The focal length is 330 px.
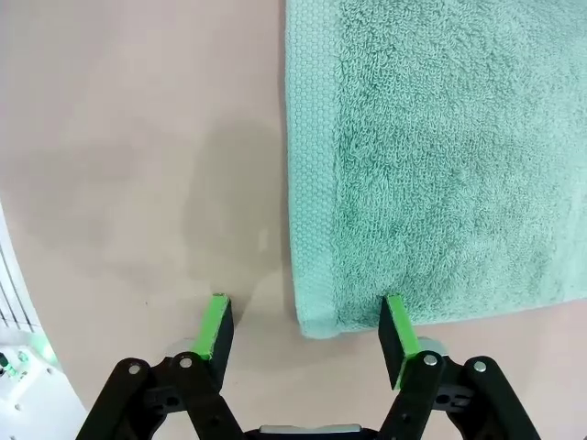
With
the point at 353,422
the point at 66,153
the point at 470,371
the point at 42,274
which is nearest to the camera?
the point at 470,371

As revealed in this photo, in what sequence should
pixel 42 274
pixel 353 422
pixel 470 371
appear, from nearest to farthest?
pixel 470 371, pixel 42 274, pixel 353 422

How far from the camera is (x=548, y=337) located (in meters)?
0.168

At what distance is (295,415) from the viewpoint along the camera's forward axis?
0.181 metres

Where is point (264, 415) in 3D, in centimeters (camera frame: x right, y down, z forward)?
(-1.9, 11.4, 18.0)

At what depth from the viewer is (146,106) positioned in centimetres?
11.5

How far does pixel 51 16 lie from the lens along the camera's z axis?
0.096 metres

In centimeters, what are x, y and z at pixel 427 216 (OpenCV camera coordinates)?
(5.6, -0.5, 13.2)

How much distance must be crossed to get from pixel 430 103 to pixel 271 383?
0.158 metres

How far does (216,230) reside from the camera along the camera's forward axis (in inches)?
5.31

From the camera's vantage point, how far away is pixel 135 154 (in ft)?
0.400

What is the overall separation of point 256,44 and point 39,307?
18.2 centimetres

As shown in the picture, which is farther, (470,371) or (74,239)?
(74,239)

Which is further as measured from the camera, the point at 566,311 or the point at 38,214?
the point at 566,311

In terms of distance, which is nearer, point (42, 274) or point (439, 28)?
point (439, 28)

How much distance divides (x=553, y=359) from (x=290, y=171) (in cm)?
23.2

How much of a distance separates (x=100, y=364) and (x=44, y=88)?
15.6 cm

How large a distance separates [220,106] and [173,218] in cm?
5.0

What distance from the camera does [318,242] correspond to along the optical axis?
137mm

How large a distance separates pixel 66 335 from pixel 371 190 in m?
0.187

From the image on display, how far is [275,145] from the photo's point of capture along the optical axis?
0.123 meters

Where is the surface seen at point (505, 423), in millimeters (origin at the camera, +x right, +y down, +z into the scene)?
(59, 54, 68)

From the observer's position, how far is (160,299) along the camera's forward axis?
14.7cm
